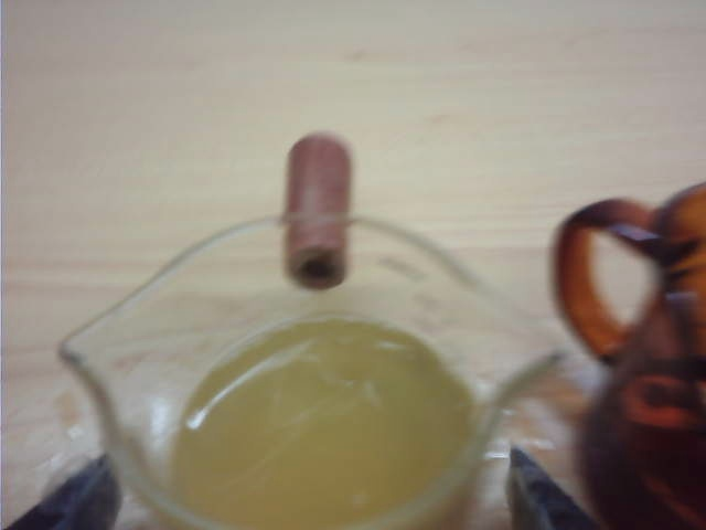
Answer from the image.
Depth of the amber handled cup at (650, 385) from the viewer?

8.9 cm

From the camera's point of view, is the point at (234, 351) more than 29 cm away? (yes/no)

no

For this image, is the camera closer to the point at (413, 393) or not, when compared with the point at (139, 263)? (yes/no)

yes

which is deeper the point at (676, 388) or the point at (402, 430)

the point at (402, 430)

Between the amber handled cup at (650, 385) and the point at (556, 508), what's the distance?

2.8 cm

